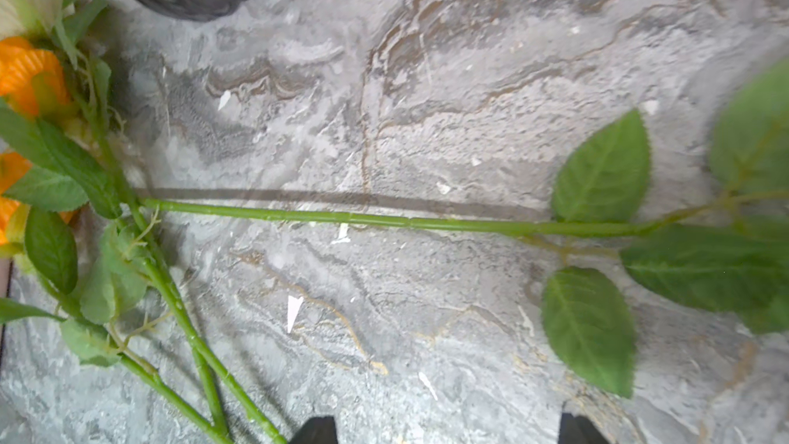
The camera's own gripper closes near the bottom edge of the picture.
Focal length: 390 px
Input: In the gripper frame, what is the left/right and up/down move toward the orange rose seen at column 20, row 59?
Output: left by 27.2 cm and up by 5.9 cm
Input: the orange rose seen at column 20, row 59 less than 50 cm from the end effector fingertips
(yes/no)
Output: yes
